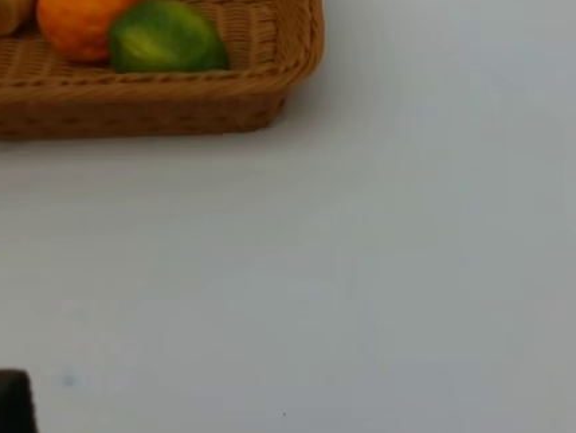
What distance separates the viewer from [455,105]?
0.554m

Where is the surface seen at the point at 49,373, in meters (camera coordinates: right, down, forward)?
(-0.125, 0.082, 0.432)

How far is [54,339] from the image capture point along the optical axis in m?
0.446

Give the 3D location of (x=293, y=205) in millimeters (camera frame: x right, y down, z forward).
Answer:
(3, -7, 501)

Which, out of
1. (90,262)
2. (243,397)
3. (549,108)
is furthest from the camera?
(549,108)

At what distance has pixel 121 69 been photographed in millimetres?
518

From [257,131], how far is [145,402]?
206mm

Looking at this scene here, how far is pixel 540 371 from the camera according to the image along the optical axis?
1.366ft

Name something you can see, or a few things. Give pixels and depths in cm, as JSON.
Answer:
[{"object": "tan basket", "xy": [283, 19], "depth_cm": 59.1}, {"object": "tangerine", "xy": [85, 7], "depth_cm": 54.8}]

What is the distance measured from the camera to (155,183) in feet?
1.706

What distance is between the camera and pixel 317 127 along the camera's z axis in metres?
0.547

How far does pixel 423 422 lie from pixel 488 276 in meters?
0.099

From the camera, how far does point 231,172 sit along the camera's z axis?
523 millimetres

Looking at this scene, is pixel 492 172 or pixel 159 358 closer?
pixel 159 358

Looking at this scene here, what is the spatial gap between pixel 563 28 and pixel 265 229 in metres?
0.288

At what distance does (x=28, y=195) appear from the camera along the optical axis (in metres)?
0.519

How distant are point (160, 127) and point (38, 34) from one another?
0.509ft

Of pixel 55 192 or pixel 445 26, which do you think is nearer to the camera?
pixel 55 192
